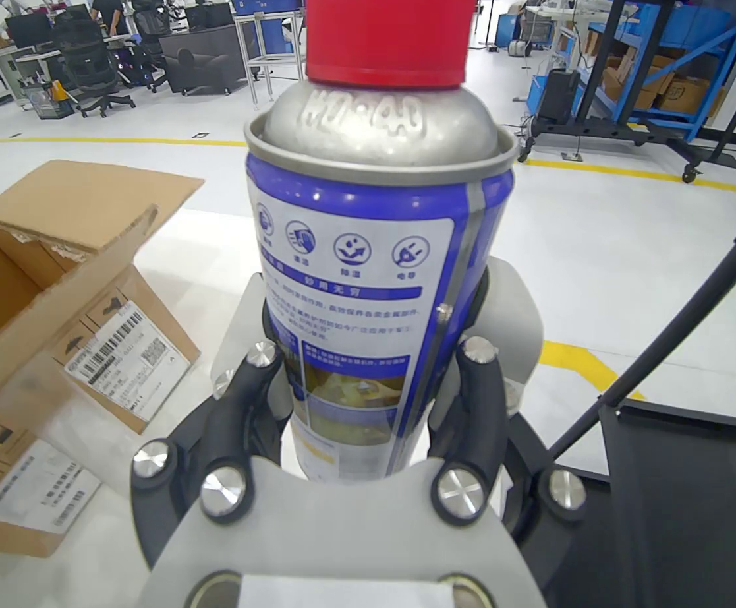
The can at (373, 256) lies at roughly 2.4 in from the camera.
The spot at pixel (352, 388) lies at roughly 3.4 in from the camera.
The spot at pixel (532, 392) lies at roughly 36.1 in from the camera.
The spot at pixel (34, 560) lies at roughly 10.2 in from the camera.
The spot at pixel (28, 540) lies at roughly 9.3 in from the camera.
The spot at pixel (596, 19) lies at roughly 68.2 in from the camera.
